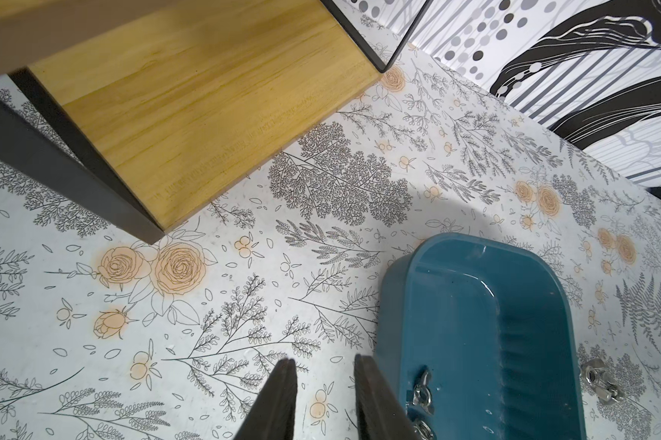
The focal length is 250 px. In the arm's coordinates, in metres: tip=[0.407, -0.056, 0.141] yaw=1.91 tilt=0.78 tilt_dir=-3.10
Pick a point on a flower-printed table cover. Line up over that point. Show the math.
Flower-printed table cover: at (121, 342)
Where the gripper would land: (277, 329)
Offset right in the picture ≈ -0.112 m
Offset up in the picture ≈ -0.005 m
Picture right, in the arm's axes = (cos(yaw), sin(yaw)) = (cos(1.91), sin(1.91)) = (-0.333, 0.943)
Picture up, in the arm's axes = (-sin(yaw), cos(yaw)) = (-0.943, -0.333)
Move = offset right × picture right + offset up × picture up = -0.112 × (-0.333, 0.943) + (-0.005) × (-0.943, -0.333) = (0.042, -0.104) m
Goal = tip + move = (0.407, -0.056) + (0.042, -0.104) = (0.449, -0.160) m
Length of the move = √(0.042² + (-0.104)²) = 0.112 m
Lined up before the move (within 0.02 m)? 0.112 ≥ 0.02, so no
